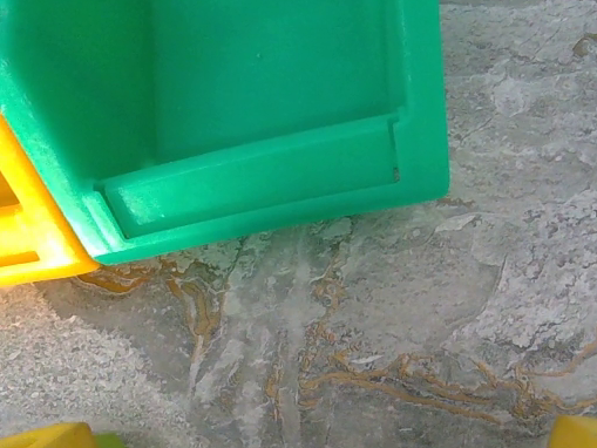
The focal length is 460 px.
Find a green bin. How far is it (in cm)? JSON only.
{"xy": [182, 116], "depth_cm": 19.8}
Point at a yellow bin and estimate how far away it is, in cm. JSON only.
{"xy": [7, 236], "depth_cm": 15.3}
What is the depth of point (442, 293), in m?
0.160
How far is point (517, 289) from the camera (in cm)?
15.5
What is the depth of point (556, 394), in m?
0.144
